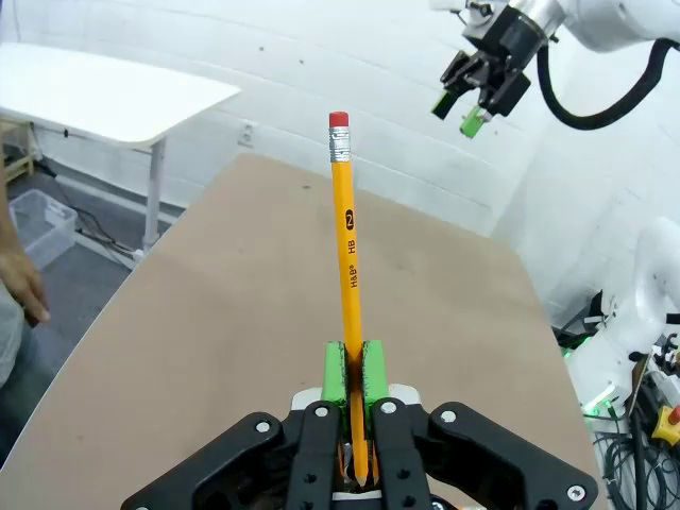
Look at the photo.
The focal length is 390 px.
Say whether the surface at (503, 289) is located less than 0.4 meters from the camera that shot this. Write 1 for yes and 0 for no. 0
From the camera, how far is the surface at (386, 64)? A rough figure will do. Approx. 1.4 meters.
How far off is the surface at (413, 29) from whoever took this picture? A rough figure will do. Approx. 1.3 meters.
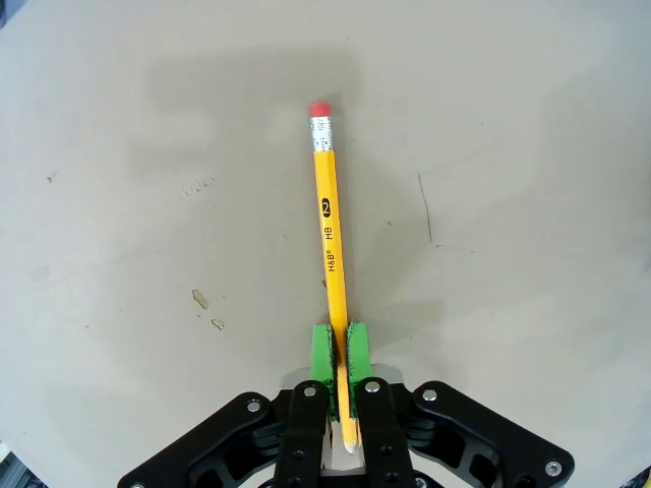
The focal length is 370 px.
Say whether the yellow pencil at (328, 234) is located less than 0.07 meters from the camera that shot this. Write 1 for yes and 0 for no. 0
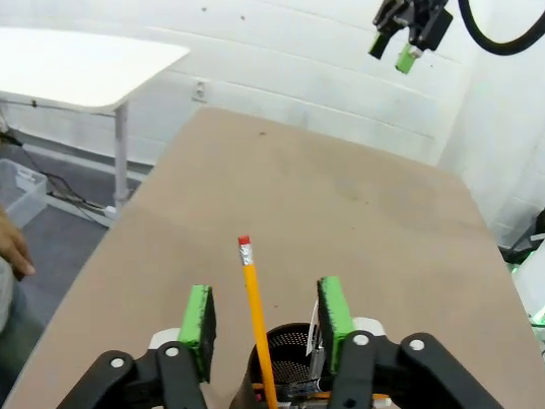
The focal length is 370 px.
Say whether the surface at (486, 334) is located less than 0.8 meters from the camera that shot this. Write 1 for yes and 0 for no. 1
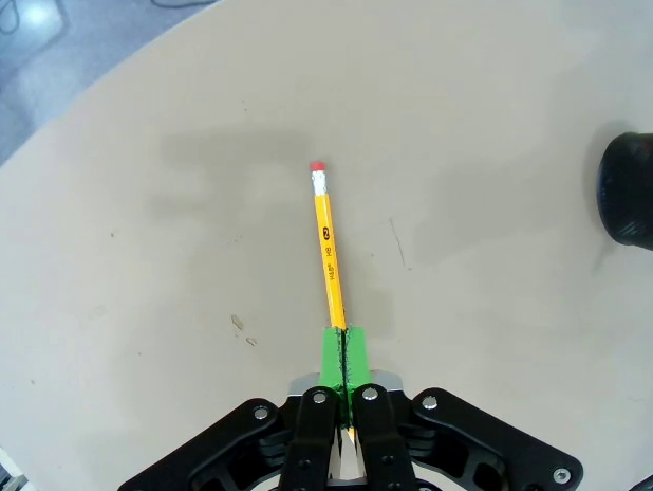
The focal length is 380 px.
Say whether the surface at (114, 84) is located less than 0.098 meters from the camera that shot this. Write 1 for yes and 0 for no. 0
